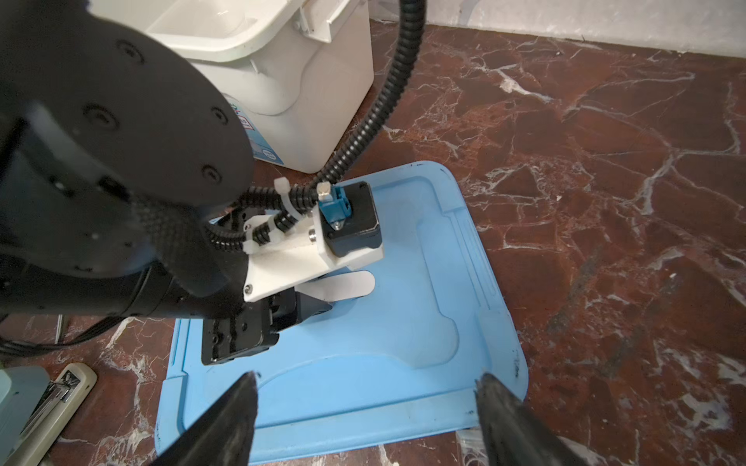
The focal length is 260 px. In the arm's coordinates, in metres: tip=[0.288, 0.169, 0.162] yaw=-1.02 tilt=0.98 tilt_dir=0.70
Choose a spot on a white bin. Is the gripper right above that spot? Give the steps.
White bin: pixel (283, 54)
Where the gripper would land: (399, 384)
Offset right in the image ≈ -0.065 m
Offset up in the image ≈ 0.227 m
Image right, in the arm's axes = (cos(yaw), sin(yaw)) = (cos(-1.02), sin(-1.02)) = (0.523, -0.852)
Image up, in the arm's axes = (-sin(yaw), cos(yaw)) = (0.852, 0.523)
Move = offset right × image right + offset up × image up = -0.065 × (0.523, -0.852) + 0.227 × (0.852, 0.523) = (0.159, 0.174) m
Goal = tip + move = (0.288, 0.169) + (0.159, 0.174) = (0.447, 0.343) m
Distance to move = √(0.159² + 0.174²) = 0.236 m
Lined up (within 0.02 m)? 0.236 ≥ 0.02, so no
